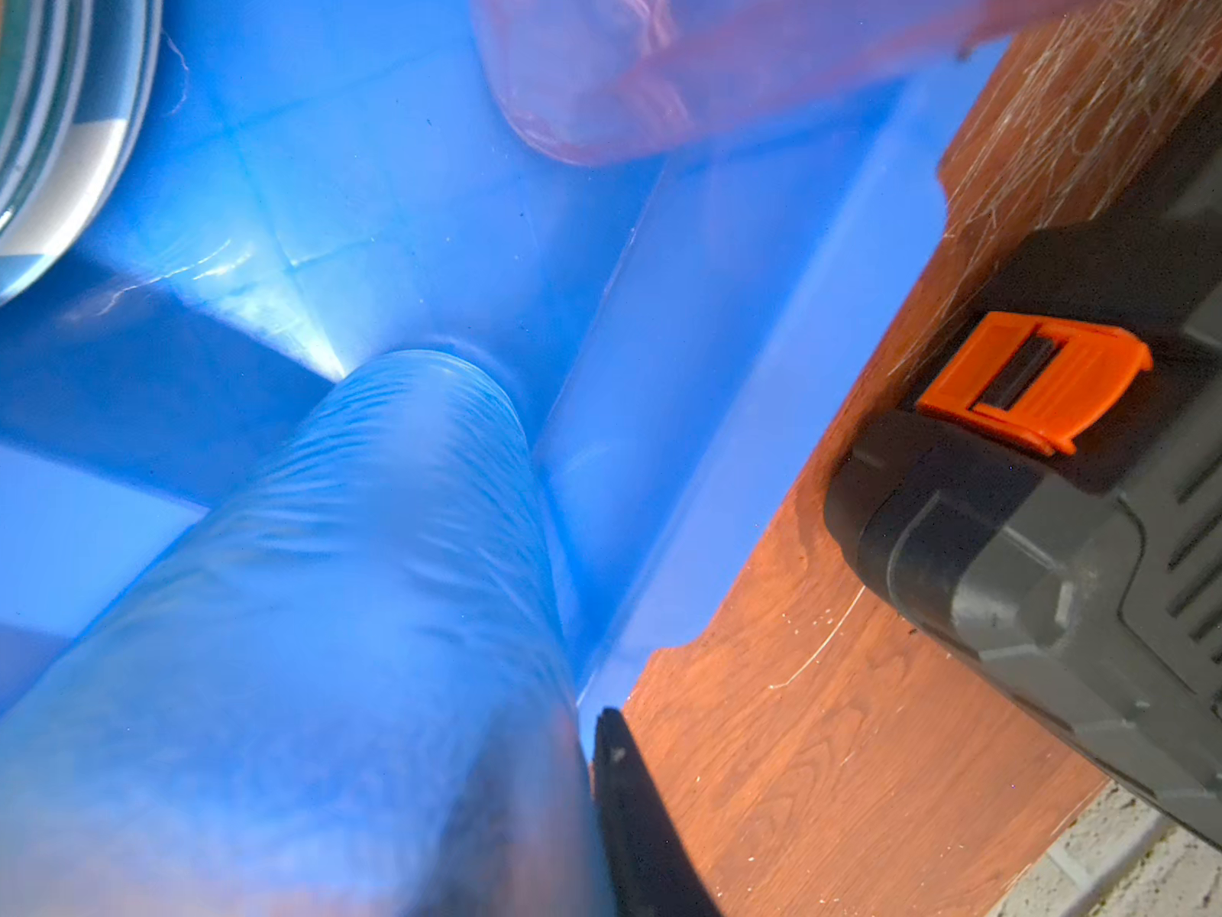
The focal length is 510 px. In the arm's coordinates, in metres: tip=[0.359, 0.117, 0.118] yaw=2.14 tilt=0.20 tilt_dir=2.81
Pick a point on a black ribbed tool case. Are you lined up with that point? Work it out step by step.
Black ribbed tool case: at (1124, 516)
Going straight down, the gripper lands at: (507, 496)
Offset right in the picture ≈ 0.156 m
Offset up in the picture ≈ 0.018 m (measured in the arm's xy plane; from this camera angle, the point appears below the landing spot)
Picture right, in the arm's axes = (cos(yaw), sin(yaw)) = (cos(2.14), sin(2.14)) = (-0.539, 0.842)
Picture up, in the arm's axes = (-sin(yaw), cos(yaw)) = (-0.842, -0.539)
Move = offset right × picture right + offset up × picture up = 0.156 × (-0.539, 0.842) + 0.018 × (-0.842, -0.539) = (-0.099, 0.122) m
Goal = tip + move = (0.359, 0.117) + (-0.099, 0.122) = (0.260, 0.239) m
Length of the move = √((-0.099)² + 0.122²) = 0.157 m
Lined up (within 0.02 m)? 0.157 ≥ 0.02, so no
